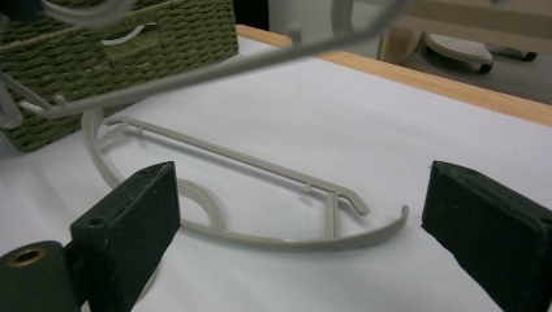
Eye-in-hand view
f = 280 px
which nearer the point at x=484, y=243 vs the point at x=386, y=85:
point at x=484, y=243
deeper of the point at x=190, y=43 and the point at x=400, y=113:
point at x=190, y=43
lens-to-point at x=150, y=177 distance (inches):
3
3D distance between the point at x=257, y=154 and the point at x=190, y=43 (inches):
10
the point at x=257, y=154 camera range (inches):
13
